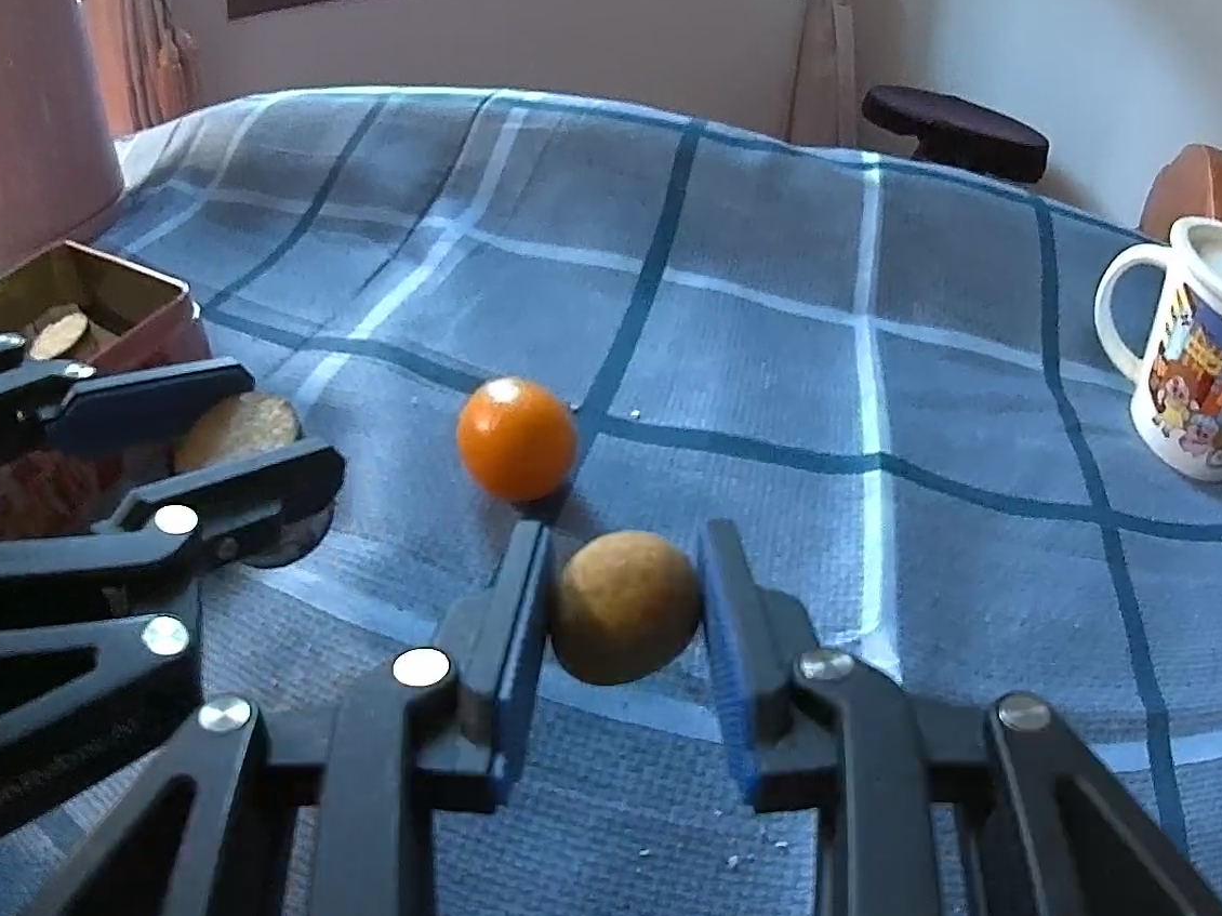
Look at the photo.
Does the small tan round fruit near x=627, y=623 fail to be nearer the lens than the orange near x=517, y=439?
No.
Suppose the small tan round fruit near x=627, y=623 and the orange near x=517, y=439 were aligned directly in front of the lens, one behind the other. Which would hide the other, the orange near x=517, y=439 or the small tan round fruit near x=627, y=623?
The small tan round fruit.
